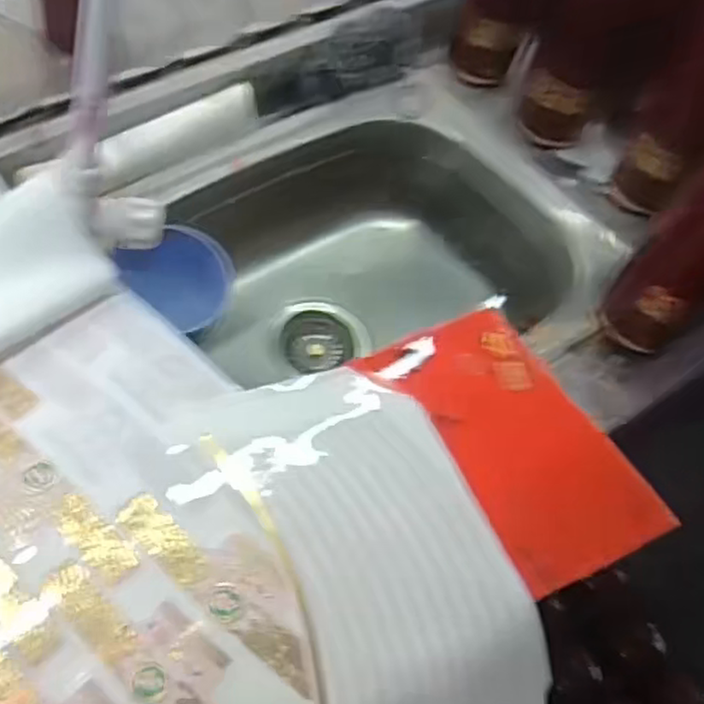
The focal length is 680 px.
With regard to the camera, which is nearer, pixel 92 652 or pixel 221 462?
pixel 92 652

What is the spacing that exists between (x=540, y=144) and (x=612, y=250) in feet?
0.501

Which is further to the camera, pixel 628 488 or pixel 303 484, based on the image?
pixel 628 488

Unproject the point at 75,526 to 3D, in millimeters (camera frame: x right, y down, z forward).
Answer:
(-184, 117, 419)

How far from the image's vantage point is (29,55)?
0.660m

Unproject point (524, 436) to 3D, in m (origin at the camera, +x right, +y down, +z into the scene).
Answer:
(0.123, 0.069, 0.554)

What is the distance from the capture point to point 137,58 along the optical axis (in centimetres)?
69.8

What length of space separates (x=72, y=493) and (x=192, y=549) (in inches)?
3.60

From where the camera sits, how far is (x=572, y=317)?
650mm

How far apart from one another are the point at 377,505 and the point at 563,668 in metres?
0.594

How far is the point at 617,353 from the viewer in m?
0.645

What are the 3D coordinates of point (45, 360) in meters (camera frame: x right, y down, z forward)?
(-0.228, 0.006, 0.478)

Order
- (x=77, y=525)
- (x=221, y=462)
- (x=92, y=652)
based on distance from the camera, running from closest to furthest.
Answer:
(x=92, y=652) → (x=77, y=525) → (x=221, y=462)

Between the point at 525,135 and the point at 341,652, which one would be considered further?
the point at 525,135

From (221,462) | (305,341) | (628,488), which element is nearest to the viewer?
(221,462)

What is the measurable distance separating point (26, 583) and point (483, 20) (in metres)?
0.710

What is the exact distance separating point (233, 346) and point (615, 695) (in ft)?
2.224

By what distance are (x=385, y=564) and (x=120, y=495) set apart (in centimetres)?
18.6

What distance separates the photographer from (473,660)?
0.441 m

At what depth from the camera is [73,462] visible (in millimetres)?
440

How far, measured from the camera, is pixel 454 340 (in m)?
0.601

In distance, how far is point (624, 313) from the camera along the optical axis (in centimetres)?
63.0

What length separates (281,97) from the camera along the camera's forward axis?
2.361ft
